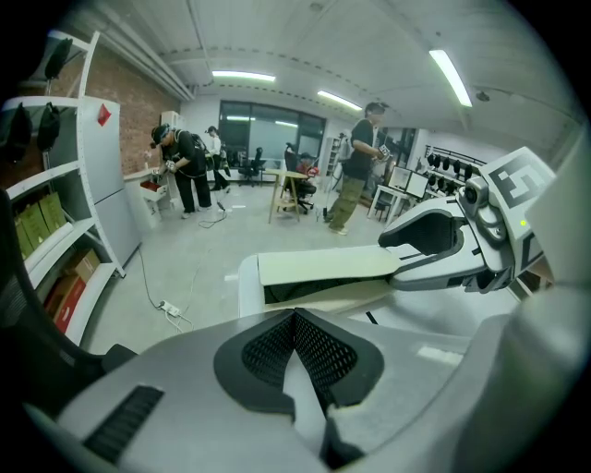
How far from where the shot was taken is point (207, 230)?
5.304 feet

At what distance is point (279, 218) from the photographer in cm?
223.0

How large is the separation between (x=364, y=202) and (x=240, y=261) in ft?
12.817

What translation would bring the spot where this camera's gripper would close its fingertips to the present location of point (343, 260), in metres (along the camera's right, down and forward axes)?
(0.050, -0.025, 0.043)

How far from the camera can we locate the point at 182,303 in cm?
78.7

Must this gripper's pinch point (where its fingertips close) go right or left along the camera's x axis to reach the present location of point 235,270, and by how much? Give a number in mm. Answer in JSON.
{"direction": "left", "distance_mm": 529}

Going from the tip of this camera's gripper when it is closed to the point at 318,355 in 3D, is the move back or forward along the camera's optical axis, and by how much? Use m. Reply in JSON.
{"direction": "back", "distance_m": 0.035}

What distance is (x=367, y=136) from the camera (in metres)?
1.187

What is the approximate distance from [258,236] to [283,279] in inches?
63.39

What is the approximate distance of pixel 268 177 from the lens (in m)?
4.257

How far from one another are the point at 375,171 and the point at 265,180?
15.132ft

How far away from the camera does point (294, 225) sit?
2.077 m

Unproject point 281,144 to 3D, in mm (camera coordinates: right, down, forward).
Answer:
(-422, -3111, 4181)

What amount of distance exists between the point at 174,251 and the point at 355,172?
2178mm

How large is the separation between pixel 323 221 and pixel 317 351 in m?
2.400

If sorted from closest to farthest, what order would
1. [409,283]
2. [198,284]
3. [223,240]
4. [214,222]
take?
1. [409,283]
2. [198,284]
3. [223,240]
4. [214,222]

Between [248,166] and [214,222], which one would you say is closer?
[214,222]

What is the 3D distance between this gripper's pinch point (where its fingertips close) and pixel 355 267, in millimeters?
72

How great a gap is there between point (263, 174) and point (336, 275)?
459.3 centimetres

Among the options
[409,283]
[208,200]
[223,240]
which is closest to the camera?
[409,283]

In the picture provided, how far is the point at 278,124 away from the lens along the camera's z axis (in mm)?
3808

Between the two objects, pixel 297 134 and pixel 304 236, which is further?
pixel 297 134

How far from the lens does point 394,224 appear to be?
0.158 m

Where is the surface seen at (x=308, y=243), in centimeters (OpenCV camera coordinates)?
(18.9, 8.4, 172.6)

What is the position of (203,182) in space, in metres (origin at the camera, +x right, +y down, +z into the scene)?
(-1.383, -0.836, 1.844)

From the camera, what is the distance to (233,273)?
112.6 cm
